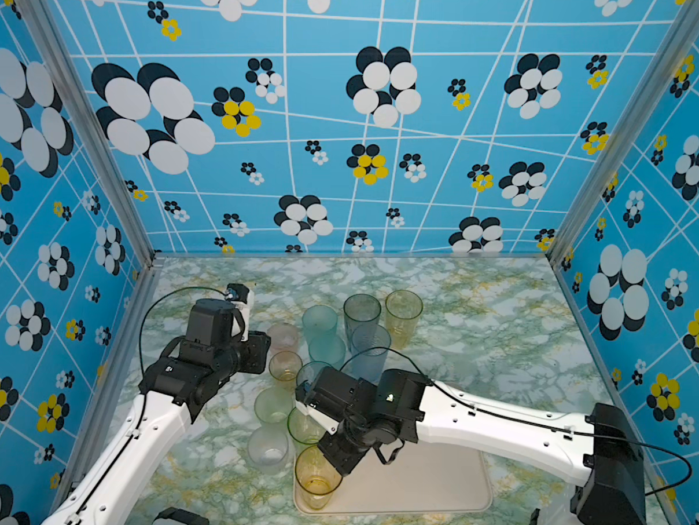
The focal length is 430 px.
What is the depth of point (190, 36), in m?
0.835
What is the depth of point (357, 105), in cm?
94.2
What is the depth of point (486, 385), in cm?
97.2
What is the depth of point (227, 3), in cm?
78.8
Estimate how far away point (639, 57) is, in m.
0.851
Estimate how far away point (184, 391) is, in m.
0.528
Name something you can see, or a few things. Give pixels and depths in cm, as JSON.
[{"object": "grey tall glass", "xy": [360, 309], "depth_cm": 98.0}]
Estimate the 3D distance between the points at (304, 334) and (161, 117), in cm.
58.6
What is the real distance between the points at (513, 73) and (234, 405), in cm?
92.2
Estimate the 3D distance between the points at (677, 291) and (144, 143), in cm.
118.2
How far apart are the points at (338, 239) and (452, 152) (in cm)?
38.7
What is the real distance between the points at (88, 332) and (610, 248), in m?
1.256
